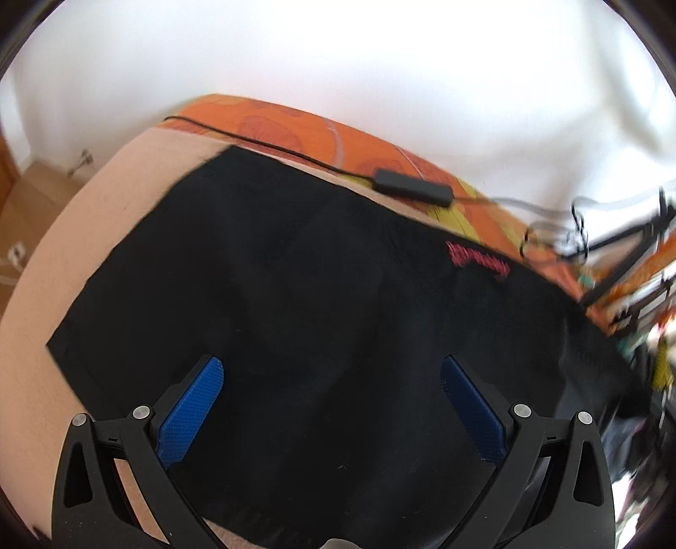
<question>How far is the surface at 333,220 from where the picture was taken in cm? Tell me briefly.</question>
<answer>About 16.0 cm from the camera.</answer>
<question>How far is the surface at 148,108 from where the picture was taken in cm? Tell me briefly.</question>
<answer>About 26.2 cm from the camera.</answer>
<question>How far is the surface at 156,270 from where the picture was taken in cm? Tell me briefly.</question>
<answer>About 11.8 cm from the camera.</answer>
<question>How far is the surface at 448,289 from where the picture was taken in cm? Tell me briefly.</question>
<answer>About 15.5 cm from the camera.</answer>
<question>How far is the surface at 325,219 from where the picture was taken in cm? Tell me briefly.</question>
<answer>About 15.9 cm from the camera.</answer>
